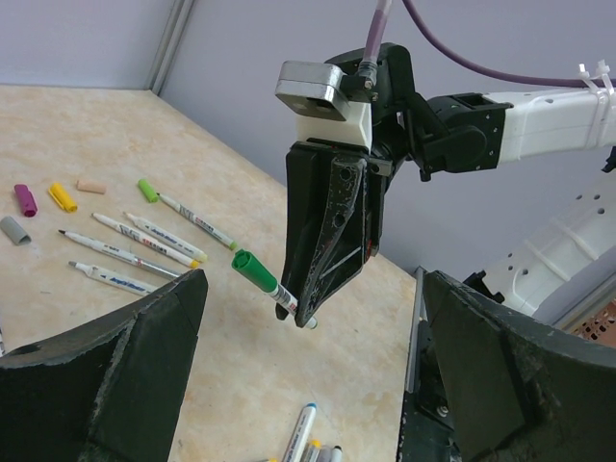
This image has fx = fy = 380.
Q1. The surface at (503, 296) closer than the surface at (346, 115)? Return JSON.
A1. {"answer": false}

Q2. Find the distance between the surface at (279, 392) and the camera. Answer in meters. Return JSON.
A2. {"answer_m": 0.374}

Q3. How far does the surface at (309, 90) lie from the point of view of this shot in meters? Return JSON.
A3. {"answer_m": 0.234}

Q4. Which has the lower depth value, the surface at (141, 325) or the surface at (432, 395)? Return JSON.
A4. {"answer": "surface at (141, 325)"}

